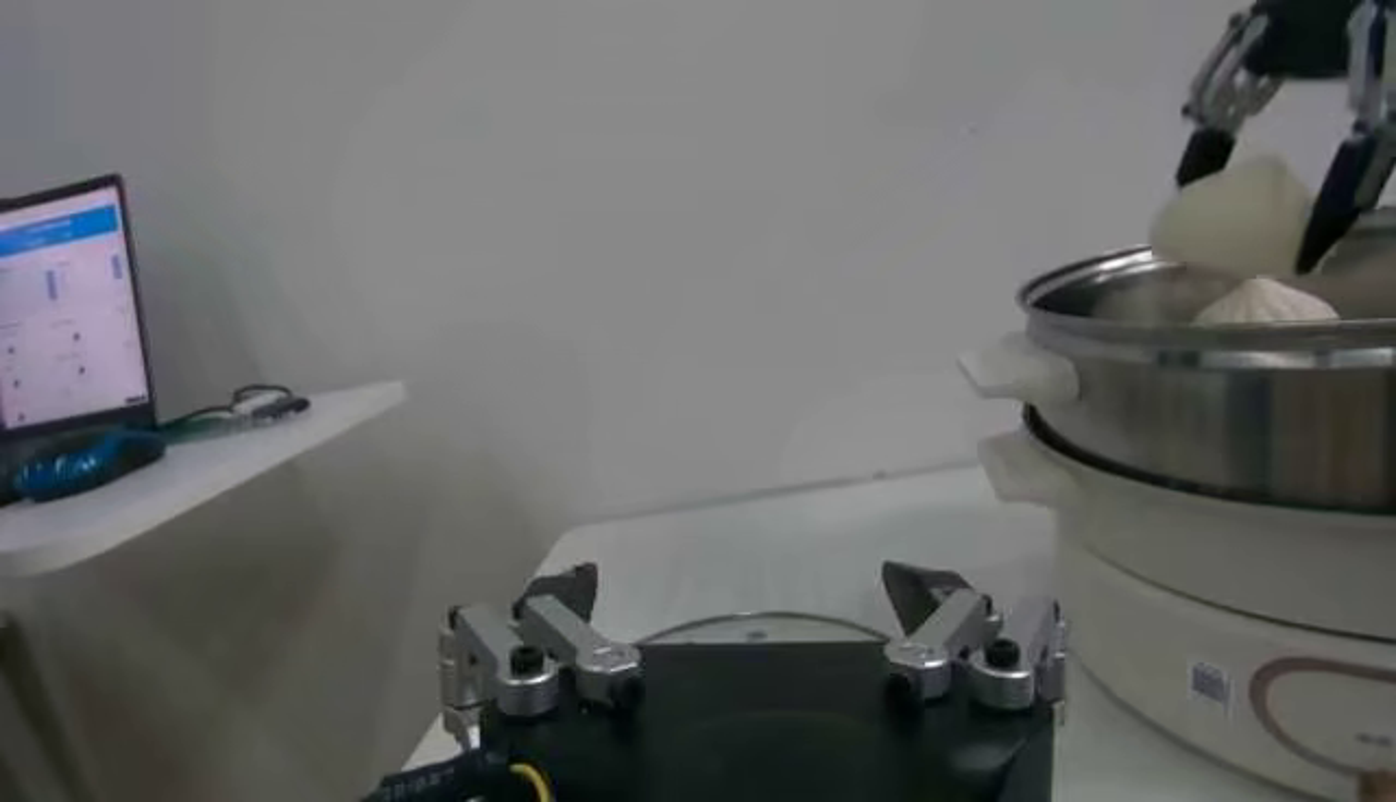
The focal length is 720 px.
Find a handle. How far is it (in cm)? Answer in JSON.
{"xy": [1015, 371], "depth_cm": 36.3}
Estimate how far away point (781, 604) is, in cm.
55.8
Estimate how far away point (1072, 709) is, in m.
0.39
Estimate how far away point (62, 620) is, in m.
0.92
